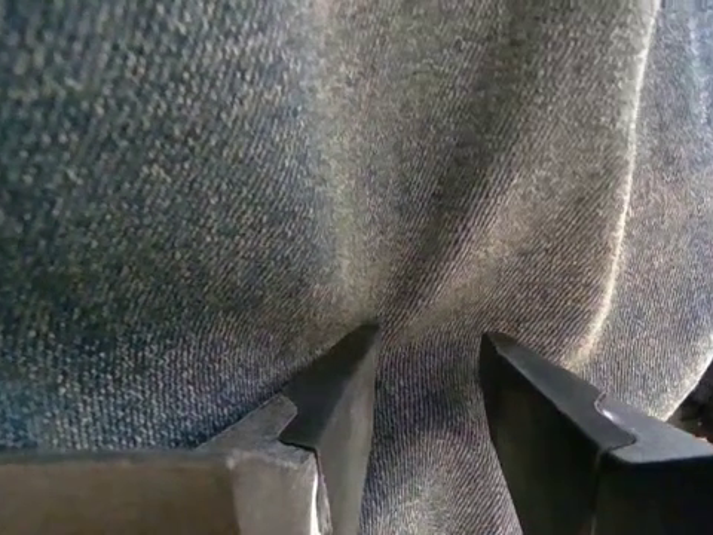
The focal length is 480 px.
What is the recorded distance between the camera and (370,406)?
0.10m

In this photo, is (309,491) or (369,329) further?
(369,329)

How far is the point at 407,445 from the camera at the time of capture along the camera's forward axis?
0.11 metres

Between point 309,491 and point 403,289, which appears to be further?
point 403,289

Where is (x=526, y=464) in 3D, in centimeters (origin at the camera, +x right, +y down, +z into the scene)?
(2.8, 3.3, 7.8)

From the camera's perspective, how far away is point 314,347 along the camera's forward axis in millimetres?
98

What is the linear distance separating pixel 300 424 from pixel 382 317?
42mm

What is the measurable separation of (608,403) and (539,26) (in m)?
0.07

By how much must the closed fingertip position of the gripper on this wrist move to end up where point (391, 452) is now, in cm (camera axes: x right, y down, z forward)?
(-0.7, 2.2, 0.2)

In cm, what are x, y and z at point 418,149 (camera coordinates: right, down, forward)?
(1.2, -2.4, 9.6)

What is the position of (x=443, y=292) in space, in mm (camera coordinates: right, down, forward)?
(19, 5, 105)

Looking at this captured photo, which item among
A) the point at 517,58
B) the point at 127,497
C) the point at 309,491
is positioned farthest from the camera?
the point at 517,58

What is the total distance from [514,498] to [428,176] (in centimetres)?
6.3

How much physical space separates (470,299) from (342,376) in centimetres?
4.1

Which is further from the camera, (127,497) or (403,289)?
(403,289)

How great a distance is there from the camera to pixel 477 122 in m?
0.10

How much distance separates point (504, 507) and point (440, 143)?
91 mm

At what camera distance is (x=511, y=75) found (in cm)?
9.5

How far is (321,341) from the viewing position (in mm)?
98

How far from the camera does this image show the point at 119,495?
0.04 metres

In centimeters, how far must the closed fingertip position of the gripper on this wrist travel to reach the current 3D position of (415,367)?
0.3

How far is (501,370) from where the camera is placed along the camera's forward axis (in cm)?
8.9

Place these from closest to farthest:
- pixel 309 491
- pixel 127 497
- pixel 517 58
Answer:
pixel 127 497 < pixel 309 491 < pixel 517 58

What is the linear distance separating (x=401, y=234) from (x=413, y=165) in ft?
0.05

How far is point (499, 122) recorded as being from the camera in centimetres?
9.7
